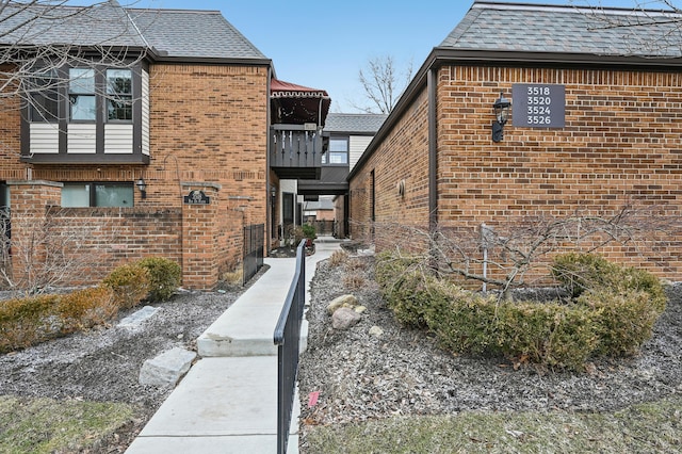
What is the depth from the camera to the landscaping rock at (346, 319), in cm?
413.7
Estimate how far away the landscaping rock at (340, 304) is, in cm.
471.5
